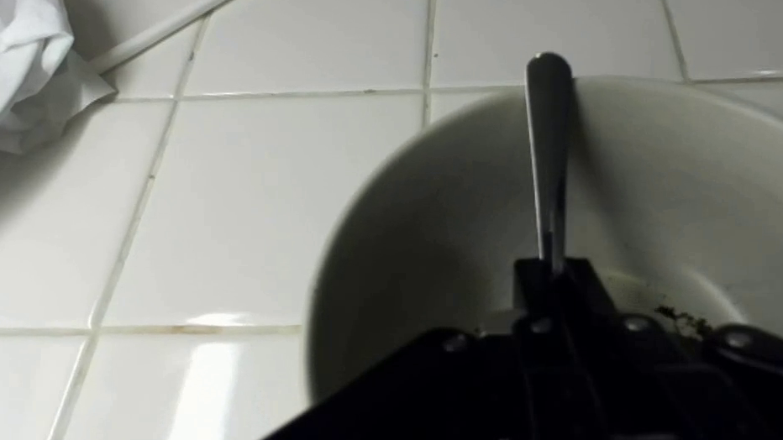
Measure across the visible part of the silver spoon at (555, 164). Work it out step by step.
True span ≈ 5.7 cm
Edge pixels: (546, 52), (564, 256)
Apparent span = sqrt((564 - 546)^2 + (256 - 52)^2) = 205 px
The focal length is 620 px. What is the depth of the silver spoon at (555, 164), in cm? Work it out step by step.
Distance from the camera = focal length * true span / apparent span = 620 * 5.7 / 205 = 17.2 cm
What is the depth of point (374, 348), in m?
0.167
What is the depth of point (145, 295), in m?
0.223
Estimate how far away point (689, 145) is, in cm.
18.0
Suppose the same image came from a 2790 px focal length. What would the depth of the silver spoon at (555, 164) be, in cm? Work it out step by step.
Distance from the camera = focal length * true span / apparent span = 2790 * 5.7 / 205 = 77.6 cm
